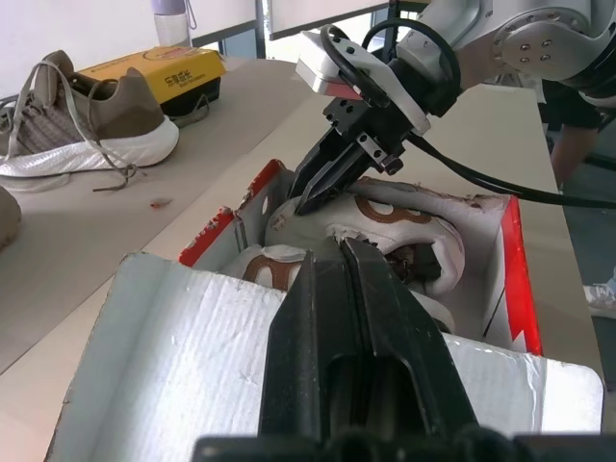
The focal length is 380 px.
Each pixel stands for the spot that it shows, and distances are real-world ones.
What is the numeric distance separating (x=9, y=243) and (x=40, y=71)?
0.19 m

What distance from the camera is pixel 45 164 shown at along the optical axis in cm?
41.0

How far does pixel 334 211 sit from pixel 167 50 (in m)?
0.42

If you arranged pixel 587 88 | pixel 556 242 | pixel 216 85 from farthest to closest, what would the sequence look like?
1. pixel 216 85
2. pixel 556 242
3. pixel 587 88

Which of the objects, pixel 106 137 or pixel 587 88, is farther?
pixel 106 137

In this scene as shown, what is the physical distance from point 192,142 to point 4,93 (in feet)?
0.99

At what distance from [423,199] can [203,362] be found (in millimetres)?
219

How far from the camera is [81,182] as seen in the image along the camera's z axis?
41.3cm

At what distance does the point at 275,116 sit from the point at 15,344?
1.390 ft

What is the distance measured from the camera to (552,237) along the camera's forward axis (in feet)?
1.15

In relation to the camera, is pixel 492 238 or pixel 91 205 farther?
pixel 91 205

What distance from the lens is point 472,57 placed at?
0.25 m

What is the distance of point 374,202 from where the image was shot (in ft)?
0.97

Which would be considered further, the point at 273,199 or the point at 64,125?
the point at 64,125

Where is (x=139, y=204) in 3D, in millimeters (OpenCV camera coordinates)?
(-172, -28, 381)

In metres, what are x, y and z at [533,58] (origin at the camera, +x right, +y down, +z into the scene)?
(0.146, -0.113, 0.243)

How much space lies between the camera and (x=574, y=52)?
0.24 m

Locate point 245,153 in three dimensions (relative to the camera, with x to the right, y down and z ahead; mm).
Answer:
(-79, -98, 473)

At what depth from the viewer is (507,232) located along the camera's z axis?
25.1cm

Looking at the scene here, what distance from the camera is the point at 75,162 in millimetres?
413

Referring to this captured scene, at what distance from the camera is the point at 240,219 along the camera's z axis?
0.858 feet

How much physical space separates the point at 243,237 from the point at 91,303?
12.7 centimetres

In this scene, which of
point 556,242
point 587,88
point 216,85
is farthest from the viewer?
point 216,85
